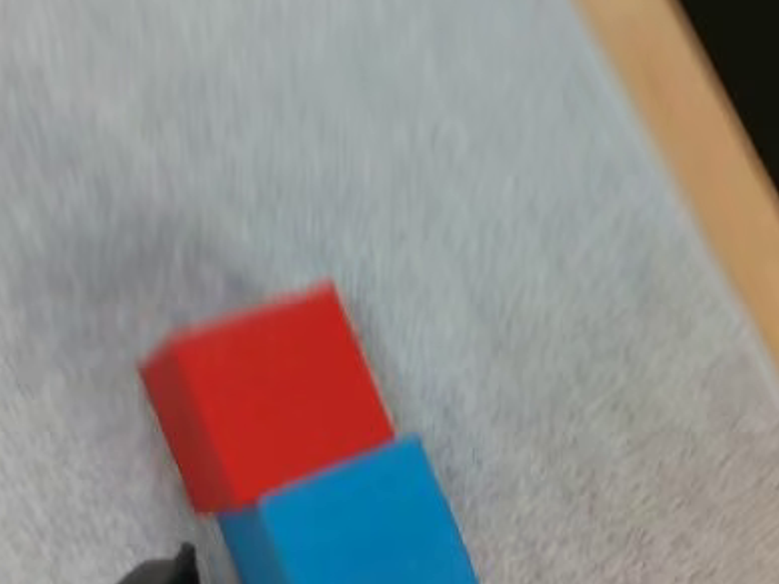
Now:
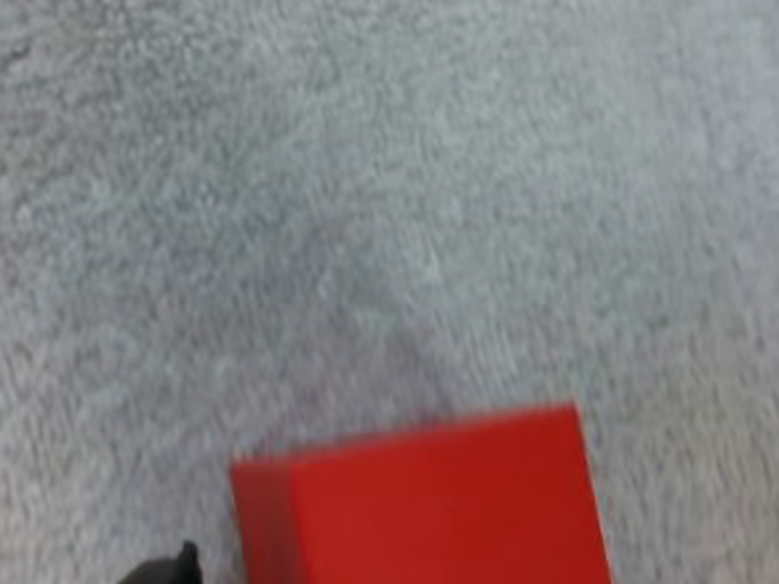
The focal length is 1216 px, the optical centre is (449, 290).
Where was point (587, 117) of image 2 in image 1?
[315, 114]
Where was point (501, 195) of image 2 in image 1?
[269, 171]
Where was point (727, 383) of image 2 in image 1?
[437, 263]
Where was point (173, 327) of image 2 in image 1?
[78, 285]
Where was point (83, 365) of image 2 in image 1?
[28, 316]
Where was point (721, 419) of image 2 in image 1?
[437, 285]
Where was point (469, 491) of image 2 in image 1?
[268, 329]
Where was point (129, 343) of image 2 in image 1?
[53, 299]
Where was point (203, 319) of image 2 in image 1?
[96, 277]
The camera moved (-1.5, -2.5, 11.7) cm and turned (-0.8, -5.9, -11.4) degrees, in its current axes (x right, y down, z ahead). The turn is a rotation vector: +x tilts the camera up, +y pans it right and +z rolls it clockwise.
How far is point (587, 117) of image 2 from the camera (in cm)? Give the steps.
In image 1: (315, 114)
Lens distortion: small
Corrected for the turn = (315, 114) rotated by (0.8, 5.9, 11.4) degrees = (479, 87)
Shift in x = 479 - 587 = -108 px
Pixels from centre = 479 - 449 = 30 px
Depth = (focal length × move right - pixels from centre × move ahead) / shift = (1216 × (-1.5) - 30 × 11.7) / (-108) = (-1824 - 351) / (-108) = -2175 / (-108) = 20.1 cm
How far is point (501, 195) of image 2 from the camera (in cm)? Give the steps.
In image 1: (269, 171)
Lens distortion: small
Corrected for the turn = (269, 171) rotated by (0.8, 5.9, 11.4) degrees = (423, 134)
Shift in x = 423 - 501 = -78 px
Pixels from centre = 423 - 449 = -26 px
Depth = (focal length × move right - pixels from centre × move ahead) / shift = (1216 × (-1.5) - (-26) × 11.7) / (-78) = (-1824 - (-304.2)) / (-78) = -1519.8 / (-78) = 19.5 cm
